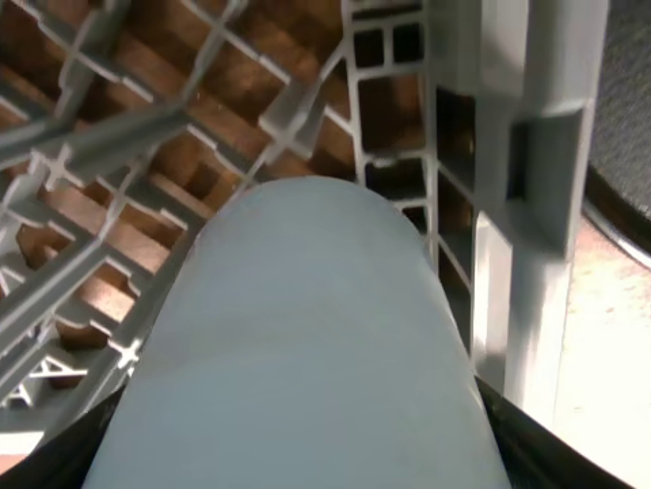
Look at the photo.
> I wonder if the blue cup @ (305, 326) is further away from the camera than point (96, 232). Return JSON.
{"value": false}
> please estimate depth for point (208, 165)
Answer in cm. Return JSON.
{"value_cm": 18.9}
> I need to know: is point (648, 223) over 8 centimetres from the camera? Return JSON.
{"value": true}
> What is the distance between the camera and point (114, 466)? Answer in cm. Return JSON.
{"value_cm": 5.9}
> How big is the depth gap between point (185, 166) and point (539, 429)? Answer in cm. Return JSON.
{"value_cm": 12.0}
